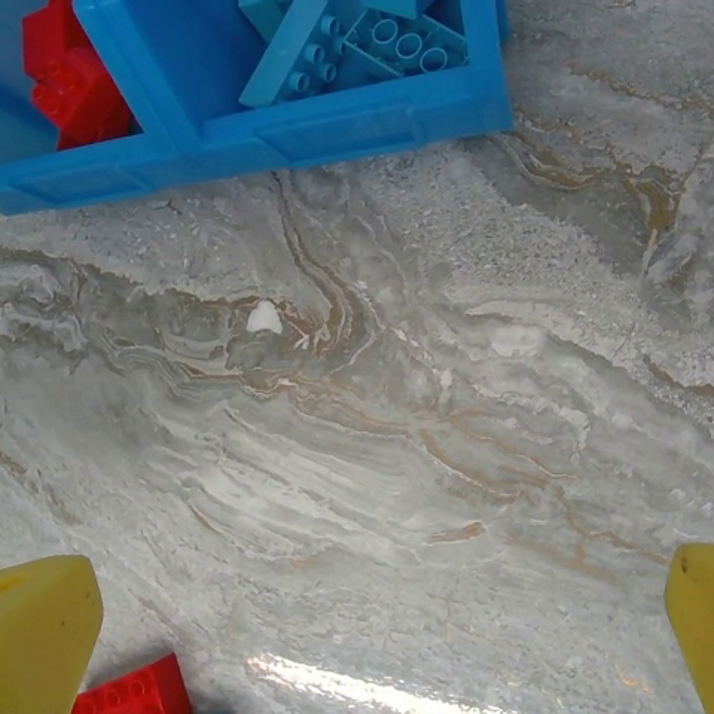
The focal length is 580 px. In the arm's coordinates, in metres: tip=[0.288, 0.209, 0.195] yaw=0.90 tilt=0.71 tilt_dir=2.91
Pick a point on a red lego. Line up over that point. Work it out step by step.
Red lego: at (152, 690)
Spot straight below the gripper: (518, 505)
Error right in the picture ≈ -0.180 m
Error up in the picture ≈ -0.090 m
Picture right, in the arm's axes = (cos(yaw), sin(yaw)) = (cos(0.90), sin(0.90)) = (0.622, 0.783)
Picture up, in the arm's axes = (-sin(yaw), cos(yaw)) = (-0.783, 0.622)
Move = error right · picture right + error up · picture up = -0.180 · (0.622, 0.783) + (-0.090) · (-0.783, 0.622) = (-0.041, -0.197) m
Goal = tip + move = (0.288, 0.209) + (-0.041, -0.197) = (0.247, 0.012) m
Distance to move = √((-0.041)² + (-0.197)²) = 0.201 m
Lined up before the move (within 0.02 m)? 0.201 ≥ 0.02, so no
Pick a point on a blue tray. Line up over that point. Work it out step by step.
Blue tray: at (182, 58)
Spot straight below the gripper: (518, 505)
Error right in the picture ≈ -0.130 m
Error up in the picture ≈ 0.204 m
Picture right, in the arm's axes = (cos(yaw), sin(yaw)) = (cos(0.90), sin(0.90)) = (0.622, 0.783)
Picture up, in the arm's axes = (-sin(yaw), cos(yaw)) = (-0.783, 0.622)
Move = error right · picture right + error up · picture up = -0.130 · (0.622, 0.783) + 0.204 · (-0.783, 0.622) = (-0.241, 0.025) m
Goal = tip + move = (0.288, 0.209) + (-0.241, 0.025) = (0.047, 0.234) m
Distance to move = √((-0.241)² + 0.025²) = 0.242 m
Lined up before the move (within 0.02 m)? 0.242 ≥ 0.02, so no
